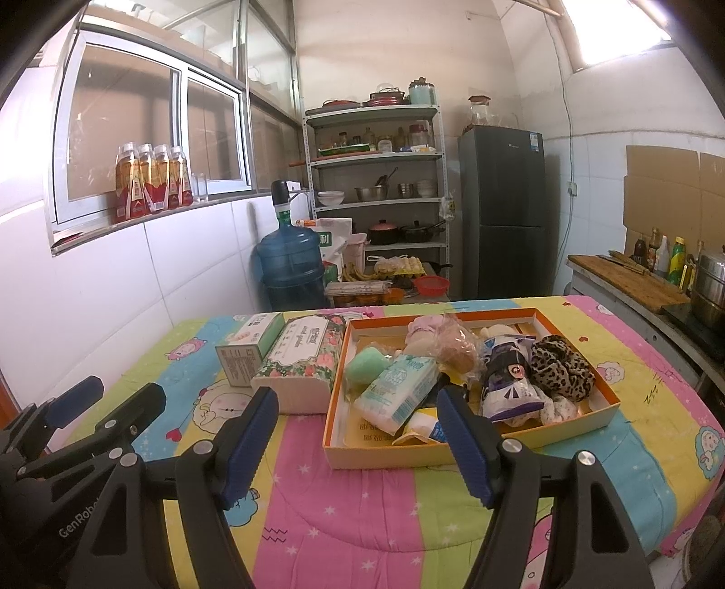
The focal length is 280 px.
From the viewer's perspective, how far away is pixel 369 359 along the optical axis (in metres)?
0.299

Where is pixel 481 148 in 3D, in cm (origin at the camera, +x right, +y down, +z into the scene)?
(80.7, -110.7, 145.8)

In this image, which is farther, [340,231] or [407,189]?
[407,189]

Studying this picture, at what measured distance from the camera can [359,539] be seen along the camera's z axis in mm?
155

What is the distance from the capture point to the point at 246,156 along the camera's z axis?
1.088 metres

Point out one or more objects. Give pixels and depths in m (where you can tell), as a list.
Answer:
- clear bag (442, 337)
- purple-and-white packet (509, 378): 0.226 m
- orange-rimmed tray (584, 414)
- dark fridge (503, 208): 1.619 m
- floral tissue pack (303, 362): 0.274 m
- blue water jug (290, 263)

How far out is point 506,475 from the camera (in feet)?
0.202

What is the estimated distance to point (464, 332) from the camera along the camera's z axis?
0.261 meters

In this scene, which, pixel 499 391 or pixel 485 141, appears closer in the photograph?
pixel 499 391

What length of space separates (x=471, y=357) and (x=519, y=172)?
6.170ft

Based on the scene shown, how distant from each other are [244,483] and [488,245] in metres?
1.988

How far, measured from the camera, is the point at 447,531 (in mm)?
151

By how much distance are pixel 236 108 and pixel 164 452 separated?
4.647 feet

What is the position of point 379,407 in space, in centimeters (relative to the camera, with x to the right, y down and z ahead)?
(1.7, 8.0, 23.4)

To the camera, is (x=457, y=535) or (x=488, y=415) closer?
(x=457, y=535)

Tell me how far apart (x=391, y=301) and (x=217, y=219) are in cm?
71.0

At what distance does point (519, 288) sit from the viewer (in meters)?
1.851

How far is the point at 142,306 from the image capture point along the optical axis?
46.8 cm
